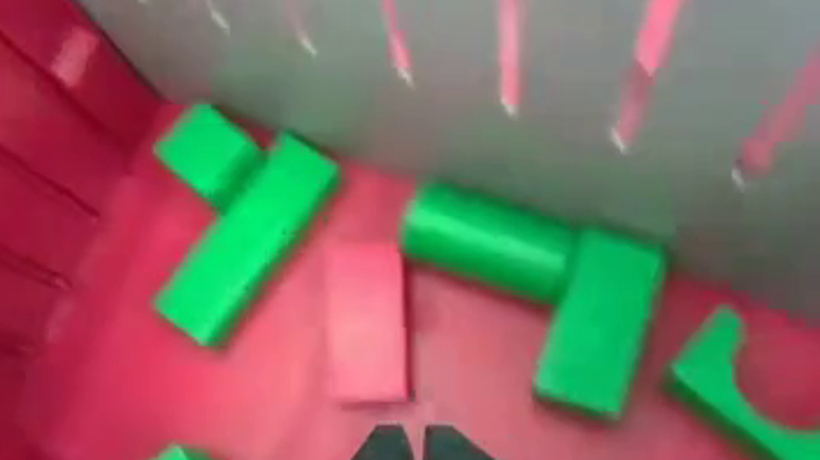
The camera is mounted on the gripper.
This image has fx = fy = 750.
What horizontal direction, left or right, takes the long green block near (605,310) to the red block near (363,266) in this picture?
left
what move in the camera's directions, left/right, up/down and forward/back, gets the wider green block near (207,149) to where the long green block near (605,310) is? (in inches) Use signs: + is right and down and forward.
(+5.9, +2.7, -1.8)
Tell me whether the red block near (363,266) needs to go down or up in the image to reach the wider green block near (207,149).
up
The gripper's maximum opening is 0.74 inches. Is the wider green block near (207,149) too wide to go between the fingers? (Y/N)
Y.
